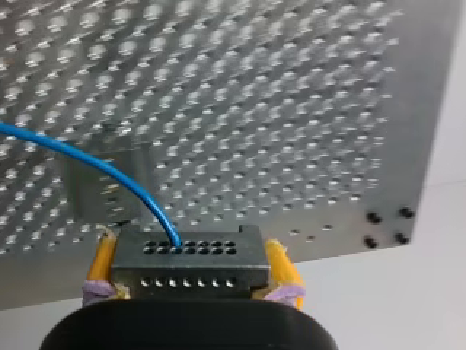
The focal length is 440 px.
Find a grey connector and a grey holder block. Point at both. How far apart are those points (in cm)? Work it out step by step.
Grey connector: pixel (188, 257), depth ≈ 11.4 cm
Grey holder block: pixel (101, 187), depth ≈ 20.4 cm
Offset across the image ≈ 4.4 cm
Depth offset = 20.4 − 11.4 = 9.0 cm
Distance = √(offset across the image² + depth offset²) = √(4.4² + 9.0²) = 10.0 cm
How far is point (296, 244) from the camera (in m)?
0.397
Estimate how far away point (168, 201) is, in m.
0.354
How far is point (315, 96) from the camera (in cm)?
32.0
